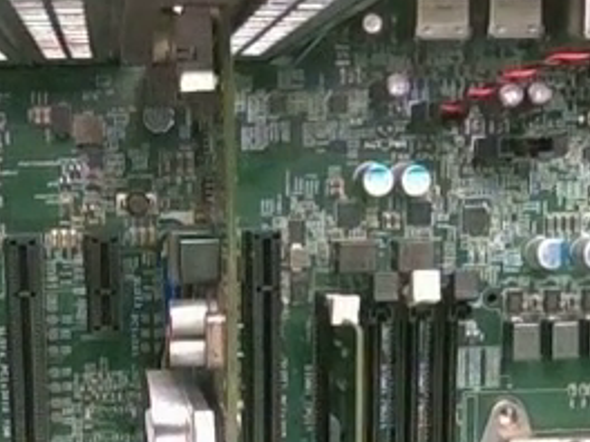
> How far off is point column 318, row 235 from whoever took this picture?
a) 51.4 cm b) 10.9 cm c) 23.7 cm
c
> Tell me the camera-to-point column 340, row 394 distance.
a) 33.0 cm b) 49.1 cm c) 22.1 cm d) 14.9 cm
c
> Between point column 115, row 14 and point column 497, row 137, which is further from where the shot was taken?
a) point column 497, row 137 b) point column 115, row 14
a
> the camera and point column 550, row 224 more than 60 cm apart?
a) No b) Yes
a
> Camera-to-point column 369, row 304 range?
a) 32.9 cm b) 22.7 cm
b
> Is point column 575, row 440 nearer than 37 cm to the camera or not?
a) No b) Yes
b
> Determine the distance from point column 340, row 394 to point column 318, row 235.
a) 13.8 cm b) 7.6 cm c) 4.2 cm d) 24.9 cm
c
